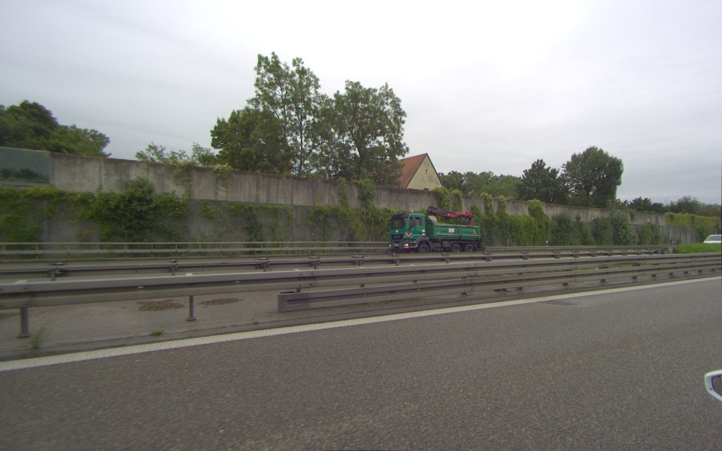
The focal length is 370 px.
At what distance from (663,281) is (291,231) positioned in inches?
920

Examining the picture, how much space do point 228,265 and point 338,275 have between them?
3.46 metres

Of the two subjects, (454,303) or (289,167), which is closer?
(454,303)

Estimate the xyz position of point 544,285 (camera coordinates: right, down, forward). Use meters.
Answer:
(4.87, 1.47, 9.98)

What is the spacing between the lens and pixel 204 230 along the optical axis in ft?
84.7

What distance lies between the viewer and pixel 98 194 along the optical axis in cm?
2194

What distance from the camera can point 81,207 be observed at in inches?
859

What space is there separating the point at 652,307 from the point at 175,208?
24913 millimetres

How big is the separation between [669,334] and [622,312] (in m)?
1.48

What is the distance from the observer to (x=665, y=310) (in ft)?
23.3

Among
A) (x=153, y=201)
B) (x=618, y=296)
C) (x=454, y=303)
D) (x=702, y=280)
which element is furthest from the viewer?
(x=153, y=201)

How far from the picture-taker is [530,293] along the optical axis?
375 inches

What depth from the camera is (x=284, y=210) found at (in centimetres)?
2893

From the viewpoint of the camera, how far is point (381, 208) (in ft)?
112

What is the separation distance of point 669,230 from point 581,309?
84568 millimetres

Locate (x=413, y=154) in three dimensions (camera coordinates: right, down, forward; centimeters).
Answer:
(656, -940, 4917)

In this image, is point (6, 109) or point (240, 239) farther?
point (6, 109)

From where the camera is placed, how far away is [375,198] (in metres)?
34.6

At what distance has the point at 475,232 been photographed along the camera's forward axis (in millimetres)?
29185

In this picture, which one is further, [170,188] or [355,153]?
[355,153]

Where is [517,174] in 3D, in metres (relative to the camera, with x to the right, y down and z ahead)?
(31.93, -10.67, 76.61)

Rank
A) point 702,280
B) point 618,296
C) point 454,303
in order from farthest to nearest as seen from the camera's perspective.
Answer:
point 702,280 > point 618,296 > point 454,303

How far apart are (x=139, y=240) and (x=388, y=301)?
20248 millimetres
